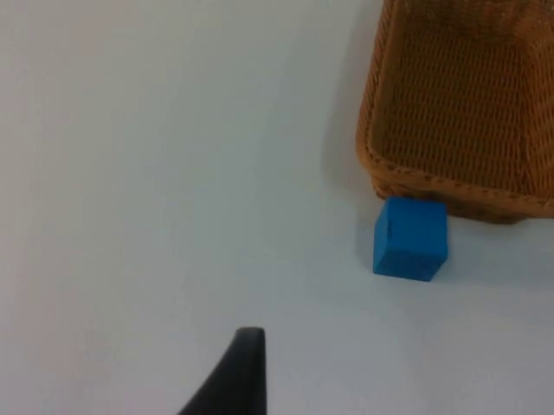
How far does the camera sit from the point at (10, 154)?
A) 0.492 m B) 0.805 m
A) 0.492 m

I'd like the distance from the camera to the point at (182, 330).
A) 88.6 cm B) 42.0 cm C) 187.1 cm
B) 42.0 cm

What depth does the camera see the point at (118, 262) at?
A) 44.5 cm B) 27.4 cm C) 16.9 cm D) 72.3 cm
A) 44.5 cm

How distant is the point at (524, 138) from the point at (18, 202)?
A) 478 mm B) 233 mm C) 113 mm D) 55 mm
A) 478 mm

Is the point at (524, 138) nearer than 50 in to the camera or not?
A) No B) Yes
B) Yes

